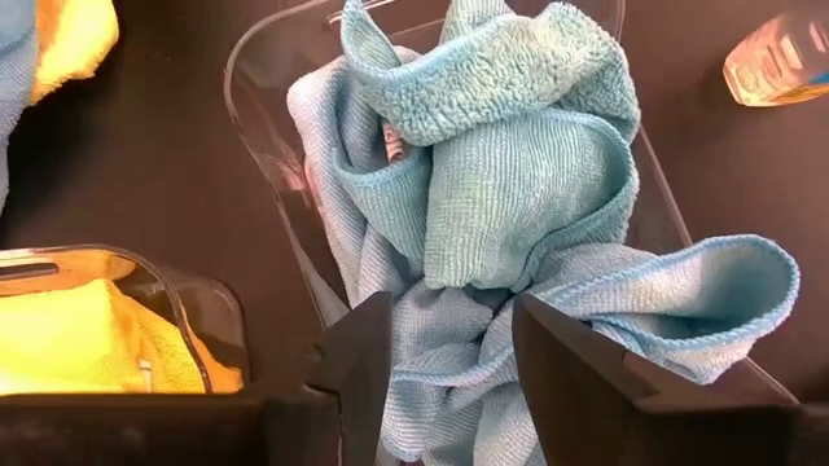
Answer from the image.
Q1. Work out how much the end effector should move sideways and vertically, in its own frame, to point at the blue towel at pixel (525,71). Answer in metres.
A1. Right: 0.025 metres, then up: 0.058 metres

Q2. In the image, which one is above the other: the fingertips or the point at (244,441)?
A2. The fingertips

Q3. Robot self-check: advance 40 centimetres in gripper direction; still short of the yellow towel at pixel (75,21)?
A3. No

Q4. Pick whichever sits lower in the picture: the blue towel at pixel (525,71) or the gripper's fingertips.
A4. The gripper's fingertips

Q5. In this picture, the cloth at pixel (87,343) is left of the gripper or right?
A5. Left

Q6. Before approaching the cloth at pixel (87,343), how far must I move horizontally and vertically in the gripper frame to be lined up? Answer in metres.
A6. Left: 0.154 metres, then down: 0.052 metres

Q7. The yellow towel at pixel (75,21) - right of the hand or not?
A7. No

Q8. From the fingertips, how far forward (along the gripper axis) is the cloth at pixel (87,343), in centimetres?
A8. Roughly 5.6 centimetres

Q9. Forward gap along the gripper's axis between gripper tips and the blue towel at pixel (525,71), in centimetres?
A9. Roughly 5.2 centimetres

